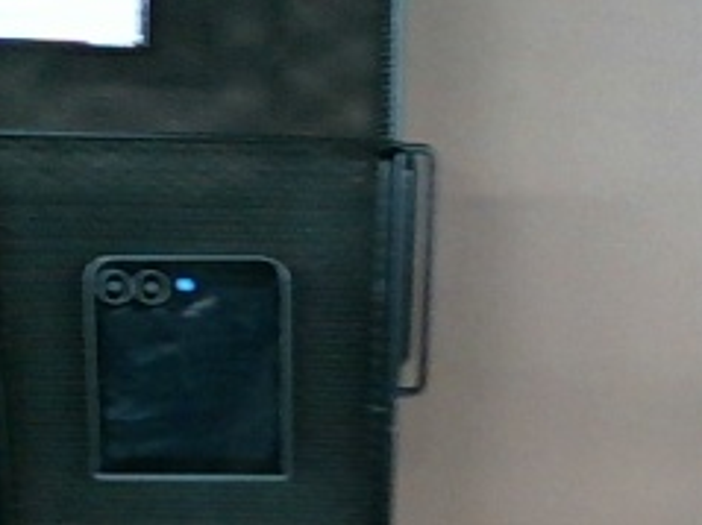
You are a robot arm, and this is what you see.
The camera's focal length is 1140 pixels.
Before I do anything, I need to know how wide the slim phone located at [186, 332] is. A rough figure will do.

The slim phone located at [186, 332]: about 7 centimeters.

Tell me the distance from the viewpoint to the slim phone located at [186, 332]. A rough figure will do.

41 centimeters, roughly.

